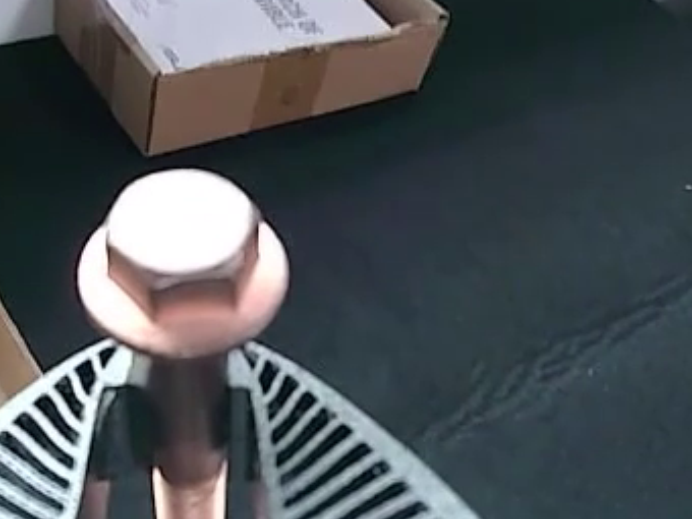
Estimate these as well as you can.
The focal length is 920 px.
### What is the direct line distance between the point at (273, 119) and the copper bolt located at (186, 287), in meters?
0.396 metres

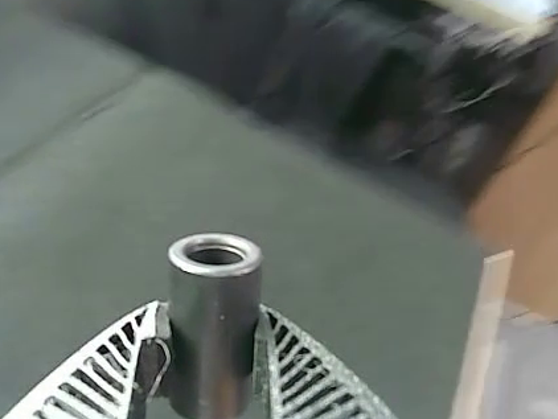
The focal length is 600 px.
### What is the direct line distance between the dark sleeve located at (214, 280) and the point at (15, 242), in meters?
0.244 metres

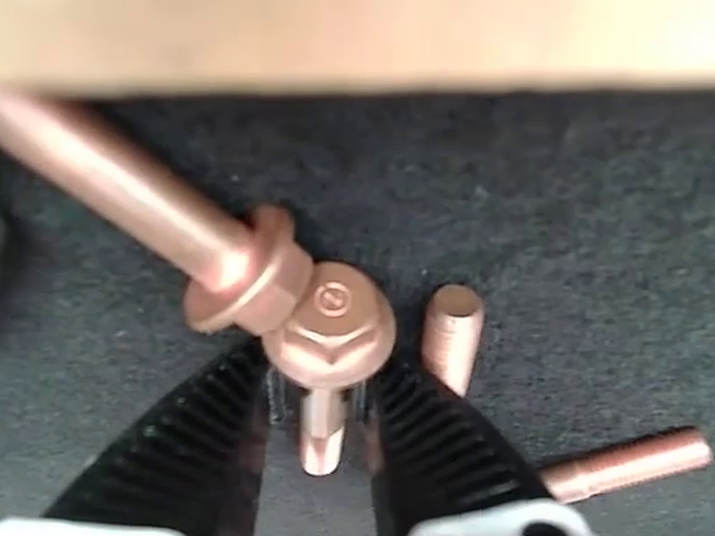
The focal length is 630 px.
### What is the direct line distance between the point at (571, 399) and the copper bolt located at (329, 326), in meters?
0.070 metres

